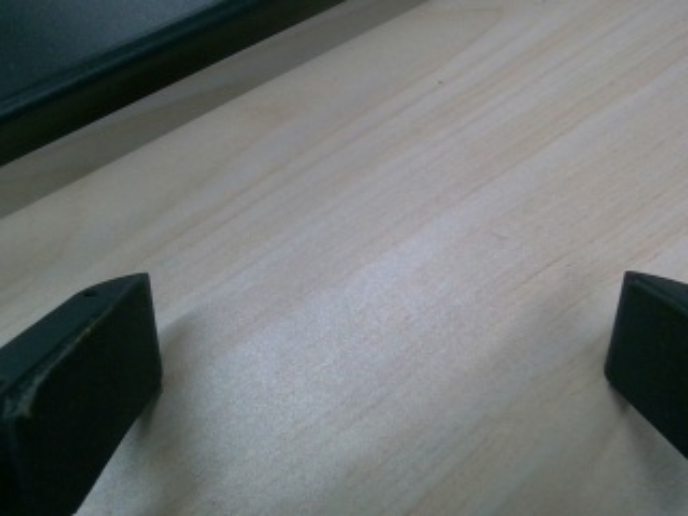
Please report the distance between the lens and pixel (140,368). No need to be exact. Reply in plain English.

Pixel (140,368) sits about 0.08 m away.

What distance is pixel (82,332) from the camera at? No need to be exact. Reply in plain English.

Looks like 0.07 m.

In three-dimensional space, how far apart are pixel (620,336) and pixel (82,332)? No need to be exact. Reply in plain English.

Around 0.09 m, point to point.

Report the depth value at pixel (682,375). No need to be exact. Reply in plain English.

Around 0.07 m.

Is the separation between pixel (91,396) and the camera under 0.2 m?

Yes

